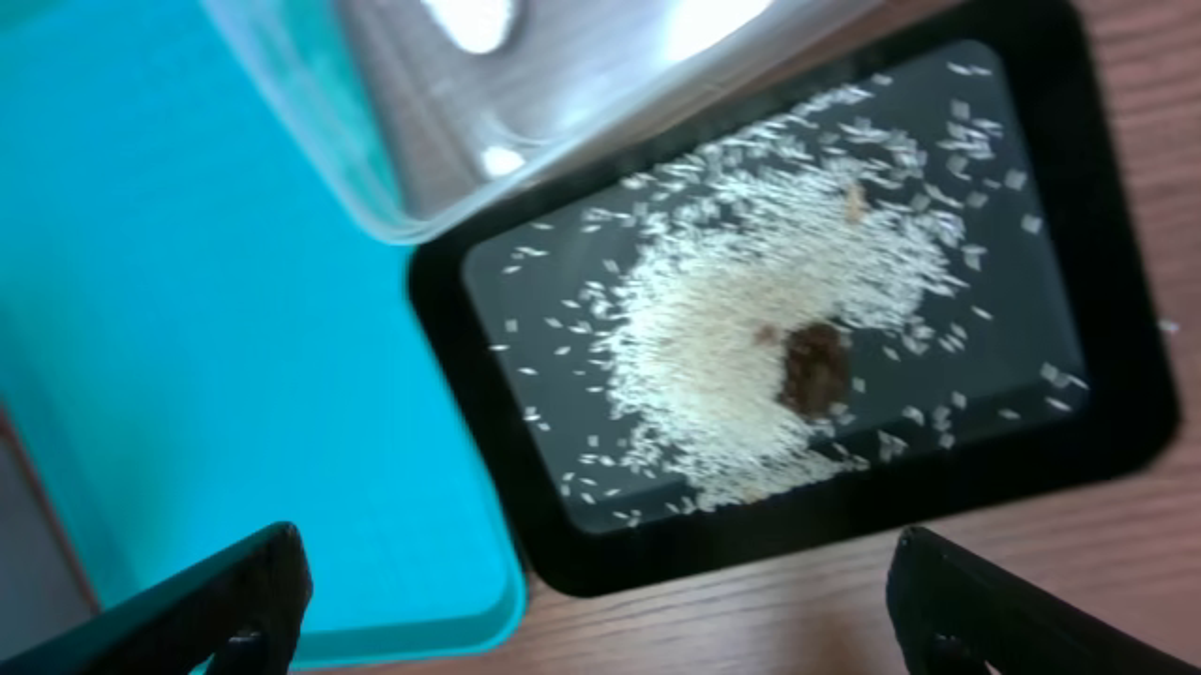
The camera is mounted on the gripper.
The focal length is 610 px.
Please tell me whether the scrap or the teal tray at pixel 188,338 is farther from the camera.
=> Probably the teal tray.
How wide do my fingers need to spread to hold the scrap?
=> It measures about 27 mm.
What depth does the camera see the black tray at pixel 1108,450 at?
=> It's roughly 242 mm from the lens.
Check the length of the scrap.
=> I make the scrap about 44 mm.
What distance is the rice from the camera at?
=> Approximately 282 mm.
